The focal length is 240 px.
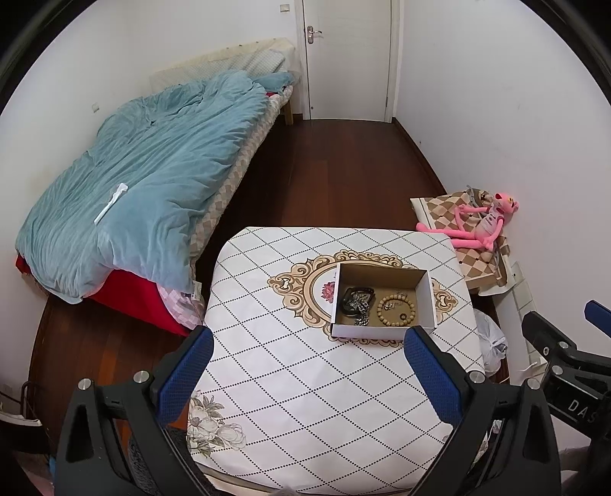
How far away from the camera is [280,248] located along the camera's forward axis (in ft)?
1.80

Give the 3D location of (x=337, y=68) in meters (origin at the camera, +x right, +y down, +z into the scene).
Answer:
(0.283, -1.800, 1.667)

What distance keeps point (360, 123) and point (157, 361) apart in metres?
2.57

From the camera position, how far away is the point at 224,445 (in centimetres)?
29.4

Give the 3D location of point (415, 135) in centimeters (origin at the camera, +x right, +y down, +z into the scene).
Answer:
(90.4, -103.1, 161.3)

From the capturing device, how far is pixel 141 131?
3.772 ft

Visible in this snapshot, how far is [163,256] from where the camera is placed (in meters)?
0.45

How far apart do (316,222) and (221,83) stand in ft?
4.17

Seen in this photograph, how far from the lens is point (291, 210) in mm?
1304

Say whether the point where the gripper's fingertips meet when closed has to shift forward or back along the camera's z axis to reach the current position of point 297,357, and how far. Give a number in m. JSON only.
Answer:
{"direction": "forward", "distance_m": 0.267}

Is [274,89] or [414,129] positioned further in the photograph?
[414,129]

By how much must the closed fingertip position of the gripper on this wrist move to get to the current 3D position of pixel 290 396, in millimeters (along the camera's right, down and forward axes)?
(-28, 202, 223)

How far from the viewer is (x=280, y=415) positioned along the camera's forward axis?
33.3cm

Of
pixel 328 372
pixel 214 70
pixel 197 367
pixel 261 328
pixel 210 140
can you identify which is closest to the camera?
pixel 197 367

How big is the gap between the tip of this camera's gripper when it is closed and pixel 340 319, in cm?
32.2

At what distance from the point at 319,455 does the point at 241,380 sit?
19.4 centimetres

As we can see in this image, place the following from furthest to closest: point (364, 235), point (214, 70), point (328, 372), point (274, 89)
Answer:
point (214, 70)
point (274, 89)
point (364, 235)
point (328, 372)

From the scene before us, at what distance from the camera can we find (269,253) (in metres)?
0.54

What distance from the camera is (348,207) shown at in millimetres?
1300

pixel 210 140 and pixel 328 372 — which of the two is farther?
pixel 210 140

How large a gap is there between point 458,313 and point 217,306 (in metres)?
0.52

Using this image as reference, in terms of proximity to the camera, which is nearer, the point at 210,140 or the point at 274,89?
the point at 210,140

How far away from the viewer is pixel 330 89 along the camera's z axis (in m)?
1.86

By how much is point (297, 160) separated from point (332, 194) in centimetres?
48.9

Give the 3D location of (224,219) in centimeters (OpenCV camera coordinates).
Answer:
(-47.6, -22.8, 128.2)

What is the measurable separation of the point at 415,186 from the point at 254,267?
1347mm

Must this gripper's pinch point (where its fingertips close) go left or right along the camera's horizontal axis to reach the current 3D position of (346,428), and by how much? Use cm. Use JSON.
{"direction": "right", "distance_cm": 6.5}
